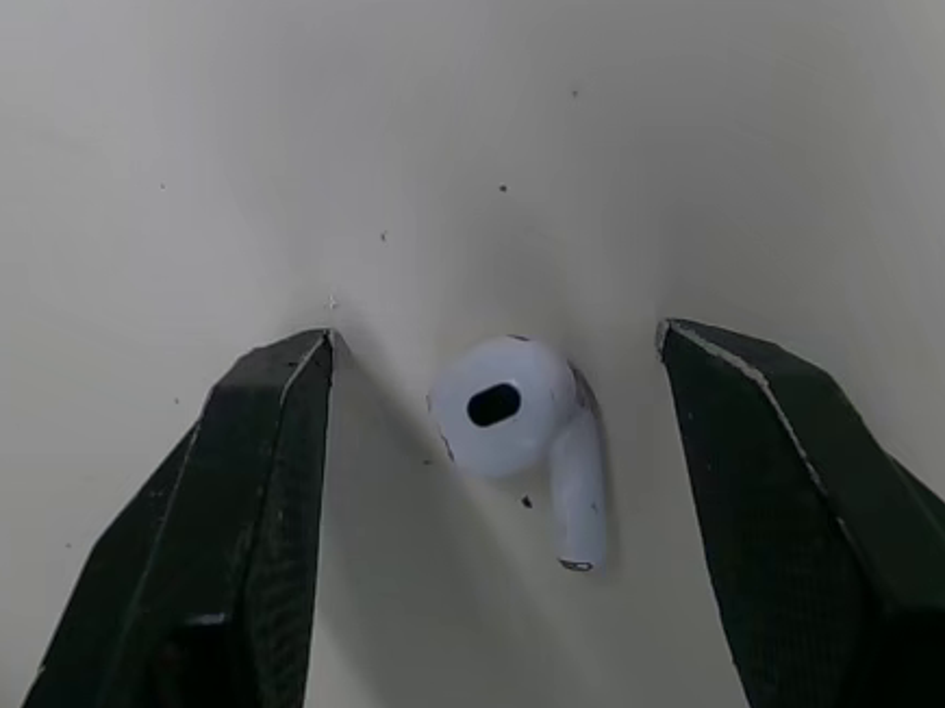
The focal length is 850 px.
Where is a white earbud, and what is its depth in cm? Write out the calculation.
Pixel: (507, 405)
Endpoints: (459, 360), (605, 506)
Span in the image = sqrt((605 - 459)^2 + (506 - 360)^2) = 206 px
Physical span ≈ 2.5 cm
Depth = focal length * physical span / span in the image = 850 * 2.5 / 206 = 10.3 cm
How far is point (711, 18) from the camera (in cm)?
9.8
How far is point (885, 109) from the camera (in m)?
0.10
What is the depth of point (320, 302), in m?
0.10
